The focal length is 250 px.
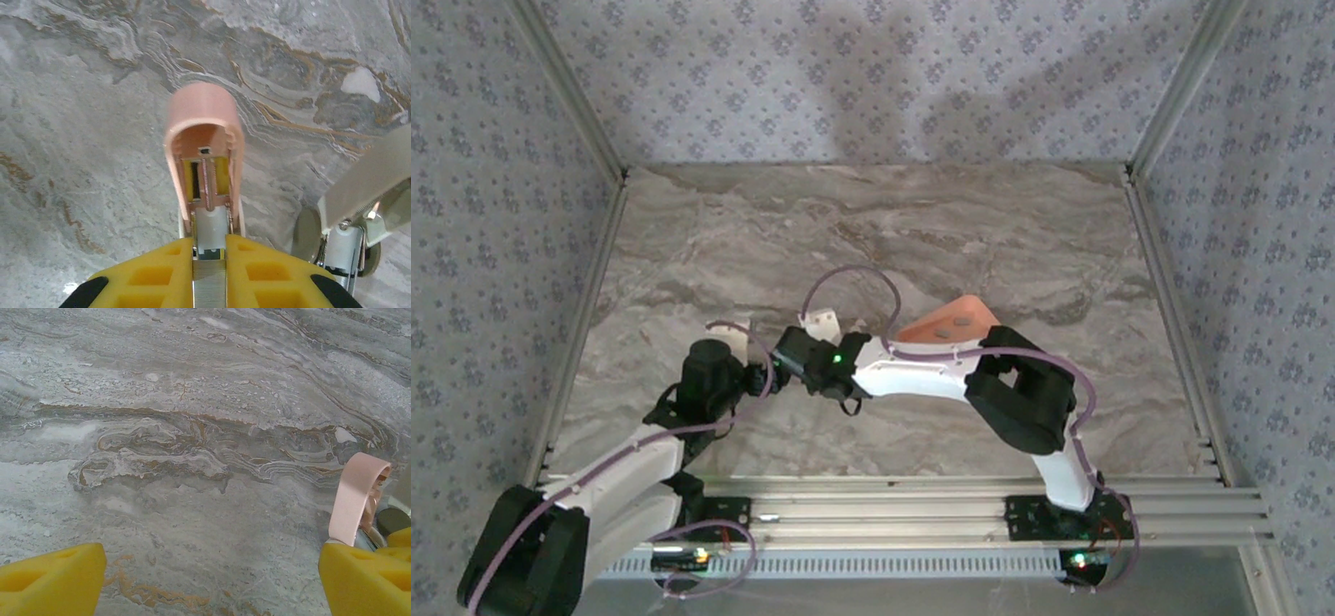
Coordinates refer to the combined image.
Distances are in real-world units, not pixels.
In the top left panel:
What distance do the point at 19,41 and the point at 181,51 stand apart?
3.61 inches

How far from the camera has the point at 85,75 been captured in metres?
0.137

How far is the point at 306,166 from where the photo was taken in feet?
0.428

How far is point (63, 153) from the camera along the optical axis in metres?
0.132

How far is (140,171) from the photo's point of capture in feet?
0.428

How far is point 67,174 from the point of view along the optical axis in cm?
13.0

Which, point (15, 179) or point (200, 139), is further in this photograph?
point (15, 179)

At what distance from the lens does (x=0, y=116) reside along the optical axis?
134 mm

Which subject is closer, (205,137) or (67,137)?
(205,137)

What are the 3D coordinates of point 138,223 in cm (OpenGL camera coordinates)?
(-3.5, -3.5, -12.7)

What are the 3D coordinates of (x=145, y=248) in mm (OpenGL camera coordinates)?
(-31, -47, -125)

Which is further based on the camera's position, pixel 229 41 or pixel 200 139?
pixel 229 41

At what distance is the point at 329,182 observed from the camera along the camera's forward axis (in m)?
0.129

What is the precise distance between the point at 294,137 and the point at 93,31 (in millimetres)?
126

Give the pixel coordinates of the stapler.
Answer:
(202, 128)

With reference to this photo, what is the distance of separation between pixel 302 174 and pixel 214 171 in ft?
0.207

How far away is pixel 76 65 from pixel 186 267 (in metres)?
0.125

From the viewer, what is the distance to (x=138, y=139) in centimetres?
13.2
